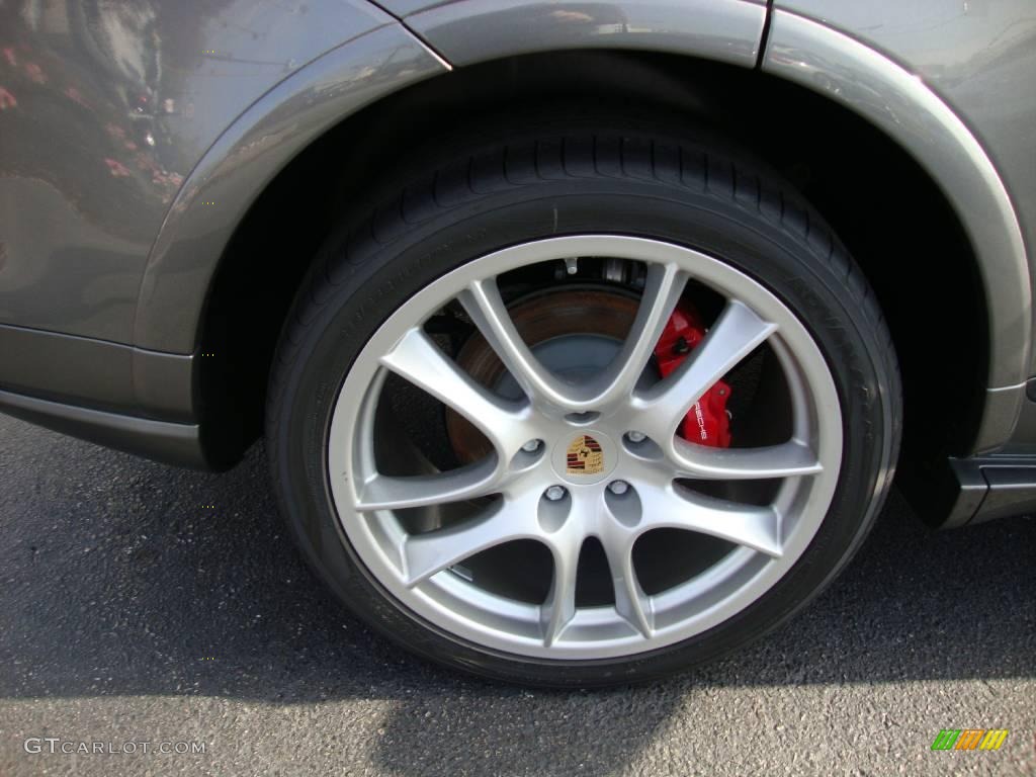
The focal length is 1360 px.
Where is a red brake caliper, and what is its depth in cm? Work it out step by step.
Position in the image: (714, 399)
Endpoints: (677, 305), (716, 446)
Size in the image = sqrt((716 - 677)**2 + (446 - 305)**2) = 146 px
Real size ~ 18.4 cm
Distance from the camera = focal length * real size / size in the image = 1360 * 18.4 / 146 = 171.4 cm
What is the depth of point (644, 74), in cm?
148.2
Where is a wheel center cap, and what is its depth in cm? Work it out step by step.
Position in the image: (585, 457)
Endpoints: (551, 462), (617, 451)
Size in the image = sqrt((617 - 551)**2 + (462 - 451)**2) = 67 px
Real size ~ 7.9 cm
Distance from the camera = focal length * real size / size in the image = 1360 * 7.9 / 67 = 160.4 cm
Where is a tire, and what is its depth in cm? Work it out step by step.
Position in the image: (530, 216)
Endpoints: (266, 423), (893, 350)
Size in the image = sqrt((893 - 266)**2 + (423 - 350)**2) = 631 px
Real size ~ 68.8 cm
Distance from the camera = focal length * real size / size in the image = 1360 * 68.8 / 631 = 148.3 cm
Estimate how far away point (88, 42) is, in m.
1.35
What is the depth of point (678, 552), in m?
1.78
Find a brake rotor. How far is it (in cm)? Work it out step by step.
Position in the image: (537, 334)
Endpoints: (446, 423), (620, 292)
Size in the image = sqrt((620 - 446)**2 + (423 - 292)**2) = 218 px
Real size ~ 27.0 cm
Distance from the camera = focal length * real size / size in the image = 1360 * 27.0 / 218 = 168.4 cm
